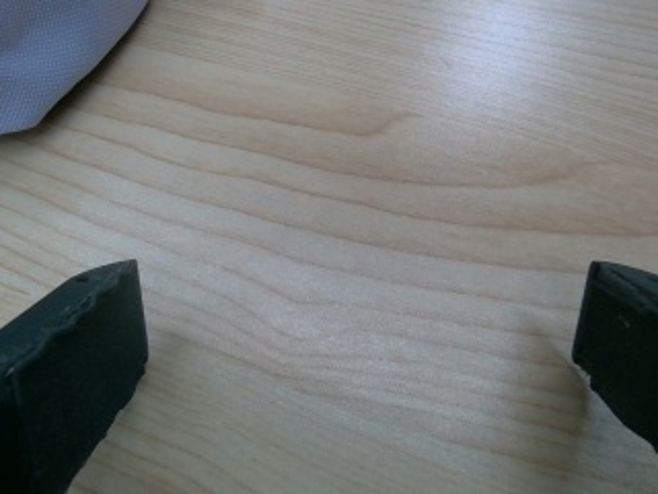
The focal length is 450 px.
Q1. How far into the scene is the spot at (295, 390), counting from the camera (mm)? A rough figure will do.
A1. 96

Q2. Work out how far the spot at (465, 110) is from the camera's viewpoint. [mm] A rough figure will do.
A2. 135

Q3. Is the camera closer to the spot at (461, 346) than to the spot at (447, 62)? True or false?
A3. true

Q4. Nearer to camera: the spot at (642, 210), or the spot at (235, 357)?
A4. spot at (235, 357)

